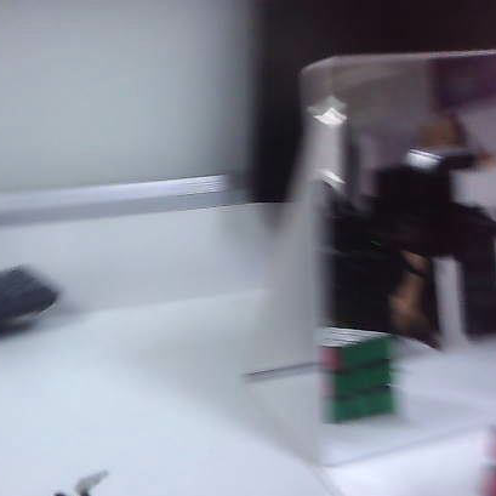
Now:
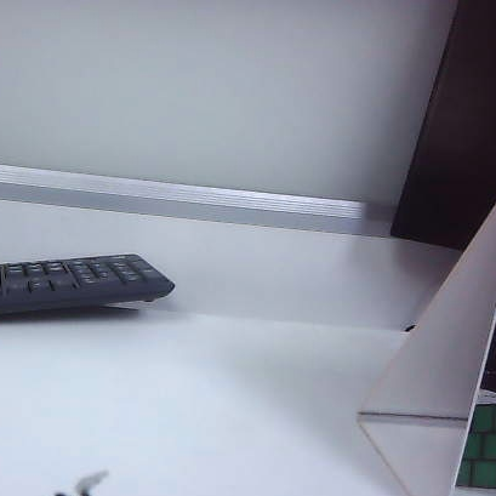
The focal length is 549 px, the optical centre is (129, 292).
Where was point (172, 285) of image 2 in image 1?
[54, 293]
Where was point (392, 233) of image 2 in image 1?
[250, 200]
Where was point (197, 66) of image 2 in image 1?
[37, 73]
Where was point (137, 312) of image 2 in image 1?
[30, 324]
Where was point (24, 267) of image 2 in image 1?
out of view
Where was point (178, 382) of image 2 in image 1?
[77, 387]
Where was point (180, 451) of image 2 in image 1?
[83, 456]
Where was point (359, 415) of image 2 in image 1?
[243, 378]
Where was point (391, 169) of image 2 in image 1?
[239, 140]
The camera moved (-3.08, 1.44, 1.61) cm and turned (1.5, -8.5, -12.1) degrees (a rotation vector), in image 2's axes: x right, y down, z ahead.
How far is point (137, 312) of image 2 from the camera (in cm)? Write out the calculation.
Same point in image 1: (30, 324)
Lens distortion: small
Corrected for the turn = (30, 324) rotated by (-1.5, 8.5, 12.1) degrees = (106, 325)
Shift in x = 106 − 137 = -31 px
Pixels from centre = 106 − 129 = -23 px
Depth = (focal length × move right − pixels from centre × move ahead) ÷ shift = (549 × (-3.08) − (-23) × 1.61) ÷ (-31) = (-1690.92 − (-37.03)) ÷ (-31) = -1653.89 ÷ (-31) = 53.4 cm
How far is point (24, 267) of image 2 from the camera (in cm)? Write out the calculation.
Same point in image 1: out of view, so can't triangulate
Estimated depth ≈ 53.3 cm
